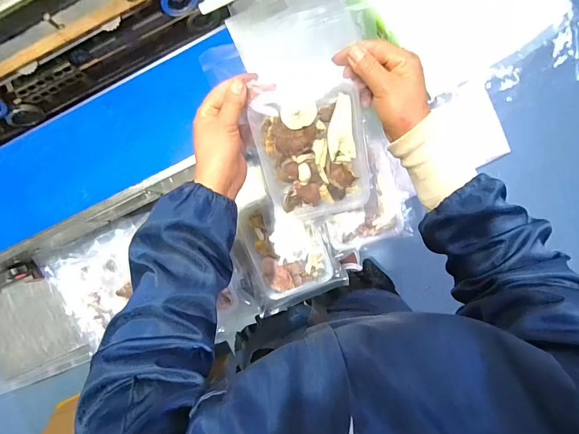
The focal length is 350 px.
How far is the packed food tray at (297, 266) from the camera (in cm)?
60.7
